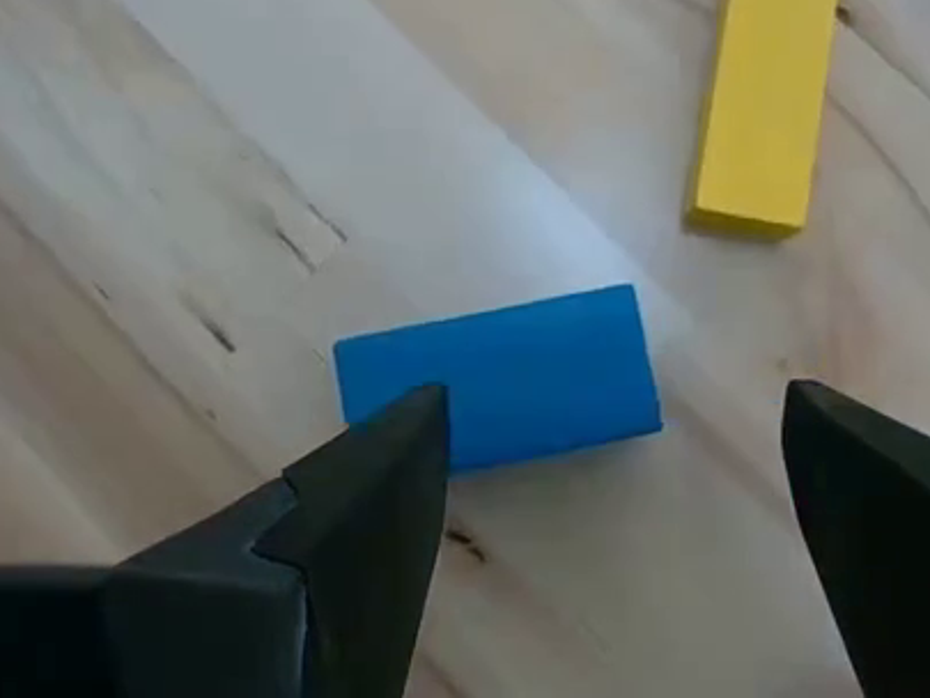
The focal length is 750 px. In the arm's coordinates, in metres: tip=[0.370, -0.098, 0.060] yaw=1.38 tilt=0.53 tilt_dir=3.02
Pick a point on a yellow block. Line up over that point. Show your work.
Yellow block: pixel (765, 104)
Going straight down, the gripper lands at: (605, 414)
Error right in the image ~ 0.037 m
Error up in the image ~ 0.067 m
Image right, in the arm's axes = (cos(yaw), sin(yaw)) = (cos(1.38), sin(1.38)) = (0.190, 0.982)
Image up, in the arm's axes = (-sin(yaw), cos(yaw)) = (-0.982, 0.190)
Move = error right * image right + error up * image up = 0.037 * (0.190, 0.982) + 0.067 * (-0.982, 0.190) = (-0.059, 0.049) m
Target = tip + move = (0.370, -0.098) + (-0.059, 0.049) = (0.311, -0.049) m
Distance to move = sqrt((-0.059)**2 + 0.049**2) = 0.077 m
Lined up to begin with (within 0.02 m)? 0.077 >= 0.02, so no
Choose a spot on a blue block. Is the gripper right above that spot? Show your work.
Blue block: pixel (540, 363)
Going straight down, the gripper lands at: (605, 414)
Error right in the image ~ -0.013 m
Error up in the image ~ 0.010 m
Image right, in the arm's axes = (cos(yaw), sin(yaw)) = (cos(1.38), sin(1.38)) = (0.190, 0.982)
Image up, in the arm's axes = (-sin(yaw), cos(yaw)) = (-0.982, 0.190)
Move = error right * image right + error up * image up = -0.013 * (0.190, 0.982) + 0.010 * (-0.982, 0.190) = (-0.012, -0.011) m
Target = tip + move = (0.370, -0.098) + (-0.012, -0.011) = (0.358, -0.109) m
Distance to move = sqrt((-0.012)**2 + (-0.011)**2) = 0.016 m
Lined up (within 0.02 m)? 0.016 < 0.02, so yes
